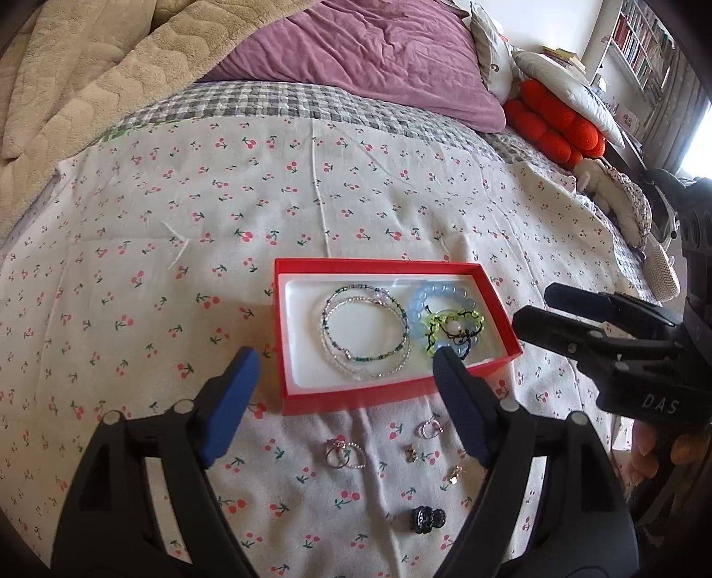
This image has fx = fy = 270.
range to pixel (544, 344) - 10.7cm
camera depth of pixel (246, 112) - 31.1cm
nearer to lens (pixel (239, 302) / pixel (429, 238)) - pixel (239, 302)
